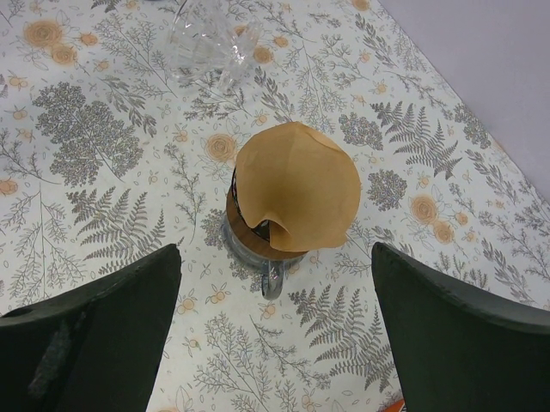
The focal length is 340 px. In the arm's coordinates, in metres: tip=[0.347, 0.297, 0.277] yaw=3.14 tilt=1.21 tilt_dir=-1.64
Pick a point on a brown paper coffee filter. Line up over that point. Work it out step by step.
Brown paper coffee filter: at (298, 182)
Going straight down, the gripper lands at: (239, 298)
Gap right in the picture ≈ 0.040 m
Gap up in the picture ≈ 0.088 m
Picture right, in the arm's axes = (cos(yaw), sin(yaw)) = (cos(3.14), sin(3.14)) = (-1.000, 0.002)
Picture up, in the arm's axes = (-sin(yaw), cos(yaw)) = (-0.002, -1.000)
Move = gap right × picture right + gap up × picture up = 0.040 × (-1.000, 0.002) + 0.088 × (-0.002, -1.000) = (-0.040, -0.088) m
New position = tip + move = (0.347, 0.297) + (-0.040, -0.088) = (0.307, 0.209) m
Distance to move = √((-0.040)² + (-0.088)²) = 0.097 m
Lined up before moving (within 0.02 m)? 0.097 ≥ 0.02, so no
